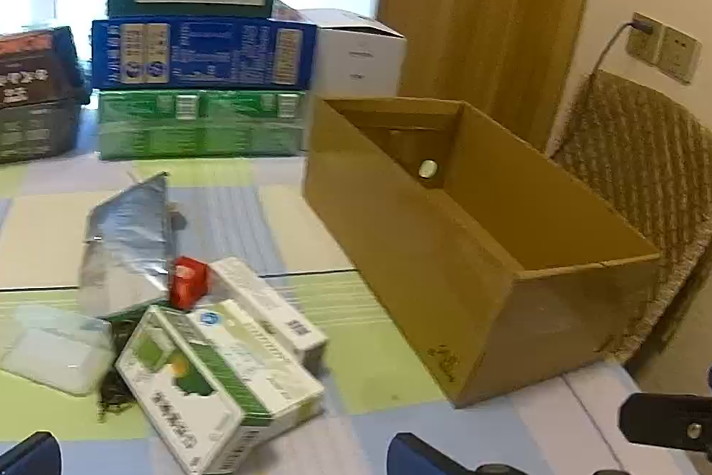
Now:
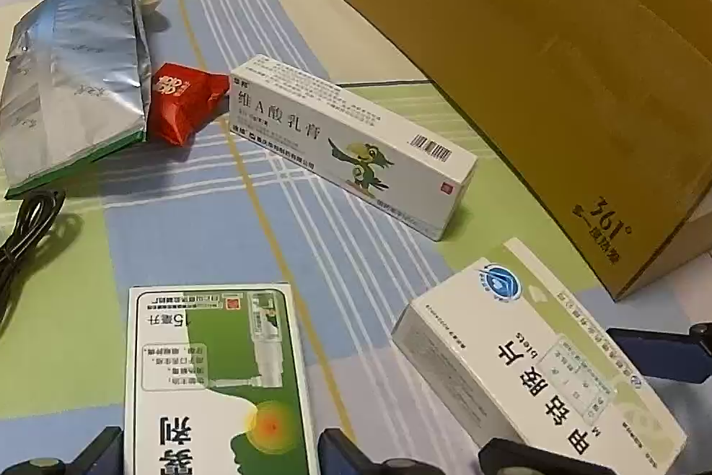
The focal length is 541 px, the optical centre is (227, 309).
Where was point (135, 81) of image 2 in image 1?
[163, 269]
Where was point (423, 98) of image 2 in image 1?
[345, 282]
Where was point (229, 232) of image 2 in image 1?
hidden
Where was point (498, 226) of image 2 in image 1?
[377, 363]
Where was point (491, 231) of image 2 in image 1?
[371, 366]
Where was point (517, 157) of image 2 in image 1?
[400, 320]
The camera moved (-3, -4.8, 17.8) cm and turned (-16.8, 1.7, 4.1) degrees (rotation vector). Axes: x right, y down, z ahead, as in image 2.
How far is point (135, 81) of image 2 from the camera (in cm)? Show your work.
Same point in image 1: (163, 269)
Lens distortion: too large to triangulate
Estimated depth: about 23.0 cm
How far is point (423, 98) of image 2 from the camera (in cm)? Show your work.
Same point in image 1: (345, 282)
Lens distortion: too large to triangulate
Estimated depth: about 30.7 cm
